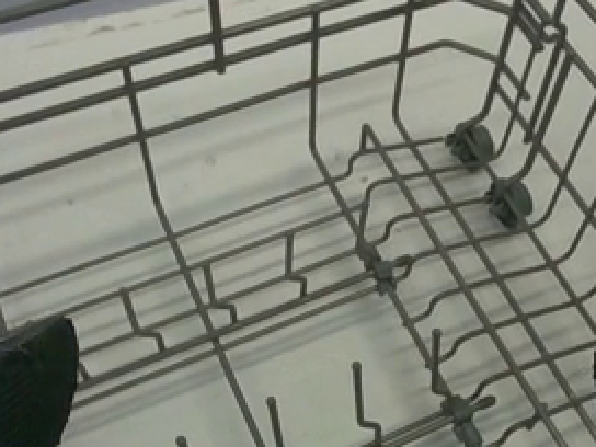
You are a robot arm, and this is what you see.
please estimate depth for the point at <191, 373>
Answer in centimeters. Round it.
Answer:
about 51 centimetres
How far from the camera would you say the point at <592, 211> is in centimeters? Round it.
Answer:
about 50 centimetres
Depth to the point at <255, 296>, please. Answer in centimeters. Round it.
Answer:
about 54 centimetres
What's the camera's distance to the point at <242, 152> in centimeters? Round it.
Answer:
about 60 centimetres
